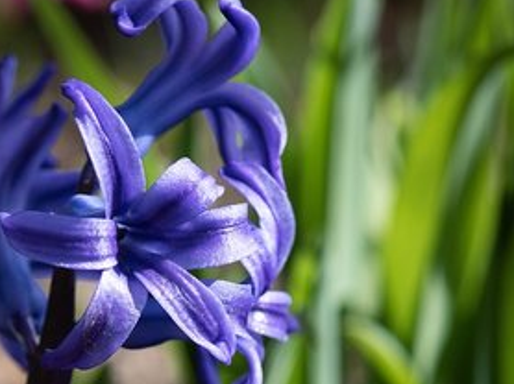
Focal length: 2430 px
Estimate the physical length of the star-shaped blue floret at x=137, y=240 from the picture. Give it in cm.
3.5 centimeters.
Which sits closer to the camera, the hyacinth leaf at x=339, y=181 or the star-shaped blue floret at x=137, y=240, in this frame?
The star-shaped blue floret.
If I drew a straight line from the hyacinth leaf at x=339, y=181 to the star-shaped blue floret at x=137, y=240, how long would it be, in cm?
15.7 centimeters.
